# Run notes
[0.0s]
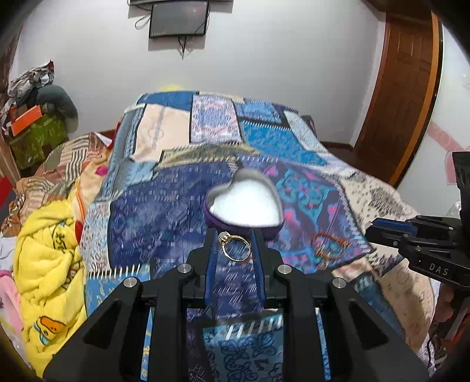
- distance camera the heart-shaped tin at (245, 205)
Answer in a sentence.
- It's about 233 millimetres away.
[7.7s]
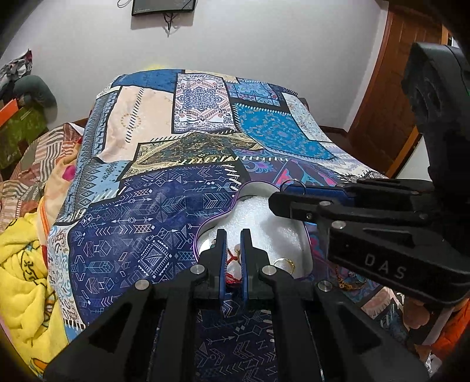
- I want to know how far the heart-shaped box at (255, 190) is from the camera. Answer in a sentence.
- I'd estimate 172 millimetres.
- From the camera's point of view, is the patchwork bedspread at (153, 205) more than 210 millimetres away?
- no
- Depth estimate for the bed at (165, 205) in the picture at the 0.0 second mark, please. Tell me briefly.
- Maybe 232 millimetres.
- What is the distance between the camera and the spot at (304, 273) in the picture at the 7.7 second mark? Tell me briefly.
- Approximately 132 millimetres.
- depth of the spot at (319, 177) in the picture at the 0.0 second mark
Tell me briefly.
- About 343 millimetres from the camera.
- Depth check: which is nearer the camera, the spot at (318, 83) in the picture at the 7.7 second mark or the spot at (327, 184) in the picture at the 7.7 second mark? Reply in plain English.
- The spot at (327, 184) in the picture at the 7.7 second mark, I think.
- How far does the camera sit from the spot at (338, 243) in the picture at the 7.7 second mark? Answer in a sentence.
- It's about 68 millimetres away.
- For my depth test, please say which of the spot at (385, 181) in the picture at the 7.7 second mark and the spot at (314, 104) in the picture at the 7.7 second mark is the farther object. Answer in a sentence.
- The spot at (314, 104) in the picture at the 7.7 second mark is further away.
